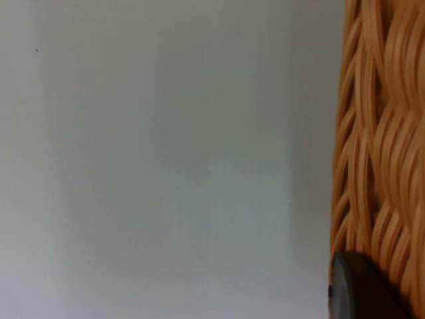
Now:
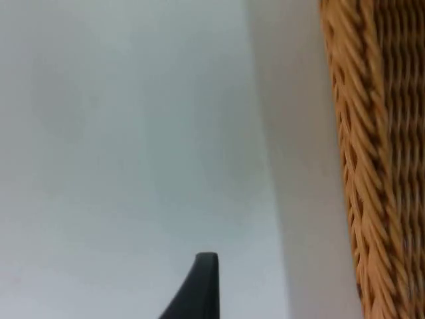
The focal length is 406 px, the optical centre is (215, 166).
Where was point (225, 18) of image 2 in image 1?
out of view
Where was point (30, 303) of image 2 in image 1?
out of view
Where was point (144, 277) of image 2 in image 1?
out of view
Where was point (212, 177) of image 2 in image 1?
out of view
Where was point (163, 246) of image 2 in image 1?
out of view
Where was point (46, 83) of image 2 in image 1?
out of view
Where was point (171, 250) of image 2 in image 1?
out of view
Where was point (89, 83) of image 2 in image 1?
out of view
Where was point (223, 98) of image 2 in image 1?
out of view
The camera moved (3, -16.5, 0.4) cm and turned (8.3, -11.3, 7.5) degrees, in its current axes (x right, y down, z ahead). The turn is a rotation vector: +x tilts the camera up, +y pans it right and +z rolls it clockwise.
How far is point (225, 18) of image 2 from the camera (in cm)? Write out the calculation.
Same point in image 1: out of view, so can't triangulate
Depth by eye ≈ 24.4 cm
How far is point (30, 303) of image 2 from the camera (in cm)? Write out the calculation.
Same point in image 1: out of view, so can't triangulate
Depth by eye ≈ 22.9 cm
